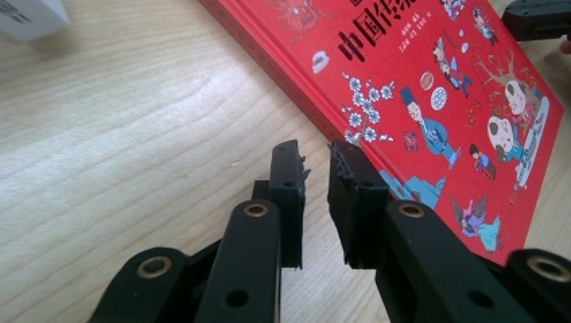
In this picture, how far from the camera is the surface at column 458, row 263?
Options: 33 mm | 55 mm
55 mm
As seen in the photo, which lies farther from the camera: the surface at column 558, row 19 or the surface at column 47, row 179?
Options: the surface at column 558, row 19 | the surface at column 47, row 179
the surface at column 558, row 19
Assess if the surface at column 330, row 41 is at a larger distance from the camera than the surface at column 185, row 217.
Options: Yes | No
Yes
